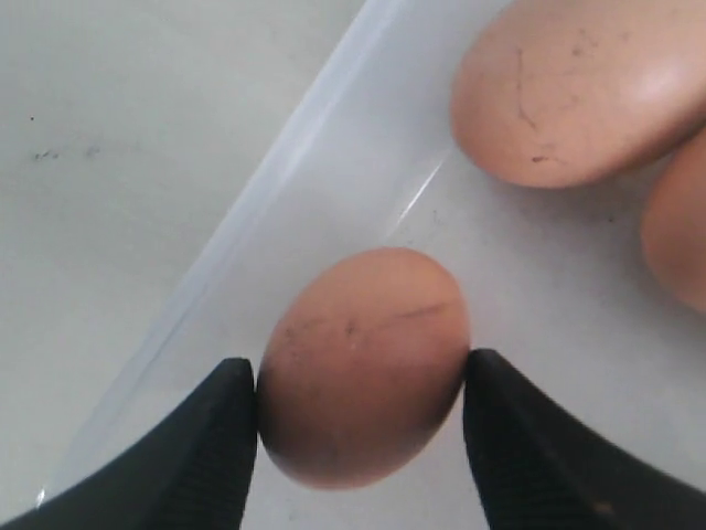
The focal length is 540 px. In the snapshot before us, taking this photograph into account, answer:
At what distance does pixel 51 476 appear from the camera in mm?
187

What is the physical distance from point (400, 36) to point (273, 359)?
0.11 m

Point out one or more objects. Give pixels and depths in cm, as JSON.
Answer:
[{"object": "brown egg", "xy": [363, 342], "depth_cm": 10.6}]

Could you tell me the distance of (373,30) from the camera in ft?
0.56

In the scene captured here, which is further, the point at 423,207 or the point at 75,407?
the point at 75,407

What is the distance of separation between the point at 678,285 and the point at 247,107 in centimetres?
13.7

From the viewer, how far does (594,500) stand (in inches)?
2.55

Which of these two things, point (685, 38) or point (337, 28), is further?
point (337, 28)

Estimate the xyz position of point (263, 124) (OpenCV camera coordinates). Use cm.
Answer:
(-2.9, -3.9, 17.9)

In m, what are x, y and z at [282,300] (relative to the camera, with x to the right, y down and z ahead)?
(-0.021, 0.018, 0.166)

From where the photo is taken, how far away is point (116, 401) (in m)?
0.18

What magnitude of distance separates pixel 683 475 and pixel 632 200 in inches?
2.52

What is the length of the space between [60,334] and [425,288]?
147 millimetres

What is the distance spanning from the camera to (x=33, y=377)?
198 mm

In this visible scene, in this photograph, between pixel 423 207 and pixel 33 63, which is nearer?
pixel 423 207

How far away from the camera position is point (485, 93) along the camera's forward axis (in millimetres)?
114

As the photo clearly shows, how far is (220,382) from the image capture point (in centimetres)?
10.3

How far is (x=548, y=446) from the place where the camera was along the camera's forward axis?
0.08 m
